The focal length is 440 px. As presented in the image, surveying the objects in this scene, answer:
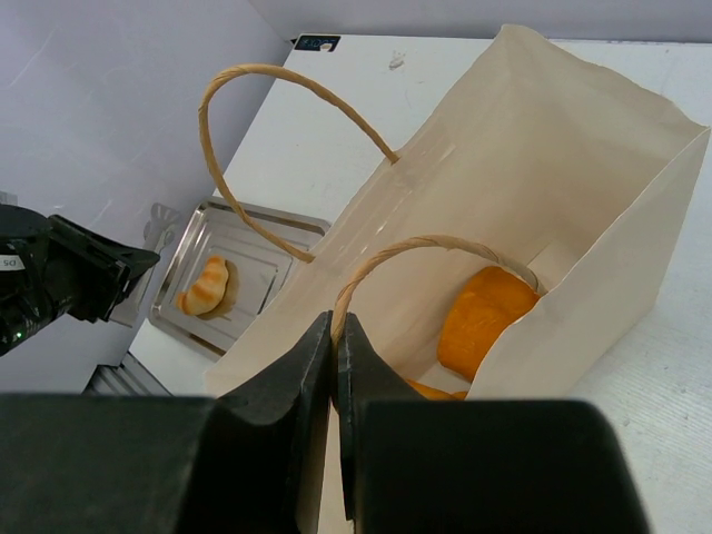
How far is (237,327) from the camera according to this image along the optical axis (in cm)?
69.0

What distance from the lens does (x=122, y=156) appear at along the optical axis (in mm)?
731

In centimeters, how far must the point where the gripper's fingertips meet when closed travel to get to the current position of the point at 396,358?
27.9

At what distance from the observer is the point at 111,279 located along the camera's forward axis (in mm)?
449

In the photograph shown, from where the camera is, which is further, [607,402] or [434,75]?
[434,75]

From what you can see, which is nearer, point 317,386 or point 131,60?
point 317,386

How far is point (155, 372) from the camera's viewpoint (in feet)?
2.48

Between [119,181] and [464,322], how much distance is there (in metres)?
0.64

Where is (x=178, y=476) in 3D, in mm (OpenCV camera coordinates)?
(-13, 15, 31)

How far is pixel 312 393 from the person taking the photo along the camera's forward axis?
8.1cm

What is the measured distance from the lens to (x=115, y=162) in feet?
2.38

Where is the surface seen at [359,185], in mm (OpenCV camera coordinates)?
(5, -134, 660)

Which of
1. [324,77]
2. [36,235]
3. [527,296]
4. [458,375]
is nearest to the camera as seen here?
[36,235]

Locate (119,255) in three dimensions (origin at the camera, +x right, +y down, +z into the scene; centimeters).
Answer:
(-25.6, -2.0, 46.8)

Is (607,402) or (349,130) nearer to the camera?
(607,402)

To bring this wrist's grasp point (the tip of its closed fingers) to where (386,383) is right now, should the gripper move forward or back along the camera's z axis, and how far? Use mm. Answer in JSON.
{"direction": "back", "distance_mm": 63}

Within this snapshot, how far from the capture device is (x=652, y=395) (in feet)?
1.32

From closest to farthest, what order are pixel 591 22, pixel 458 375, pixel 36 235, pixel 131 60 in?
pixel 36 235 → pixel 458 375 → pixel 591 22 → pixel 131 60

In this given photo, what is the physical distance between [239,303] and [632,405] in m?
0.55

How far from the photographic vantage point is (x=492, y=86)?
0.26 metres

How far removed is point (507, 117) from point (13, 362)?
828 millimetres

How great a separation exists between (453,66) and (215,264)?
48.7 centimetres

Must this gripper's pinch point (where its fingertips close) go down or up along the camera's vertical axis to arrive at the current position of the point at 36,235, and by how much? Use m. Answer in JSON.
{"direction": "up", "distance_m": 0.047}

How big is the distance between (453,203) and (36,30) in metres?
0.66

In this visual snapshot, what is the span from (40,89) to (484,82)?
66.2 cm

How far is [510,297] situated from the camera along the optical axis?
39.6cm

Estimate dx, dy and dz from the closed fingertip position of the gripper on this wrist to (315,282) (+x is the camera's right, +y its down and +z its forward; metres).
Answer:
(-0.018, -0.012, 0.106)
